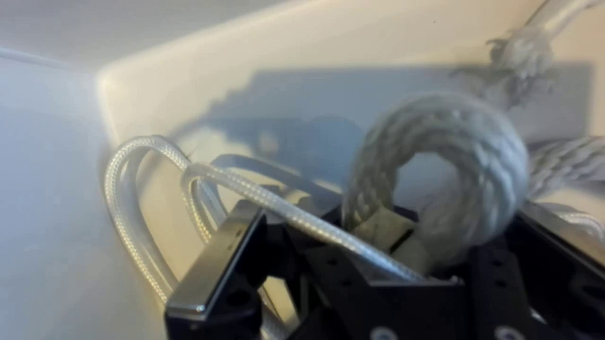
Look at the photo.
(1) Report the depth value at the spot at pixel column 373, row 267.
a) 5.8 cm
b) 10.8 cm
Solution: b)
(2) Report the depth value at the spot at pixel column 134, row 230.
a) 4.8 cm
b) 9.3 cm
c) 17.9 cm
d) 2.5 cm
Solution: c)
(3) Report the depth value at the spot at pixel column 363, row 82.
a) 1.9 cm
b) 7.7 cm
c) 3.8 cm
d) 15.5 cm
Solution: d)
(4) Report the depth value at the spot at pixel column 352, row 109.
a) 15.6 cm
b) 7.8 cm
Solution: a)
(5) Report the depth value at the spot at pixel column 15, row 198.
a) 3.0 cm
b) 27.8 cm
c) 13.2 cm
d) 6.3 cm
Solution: c)
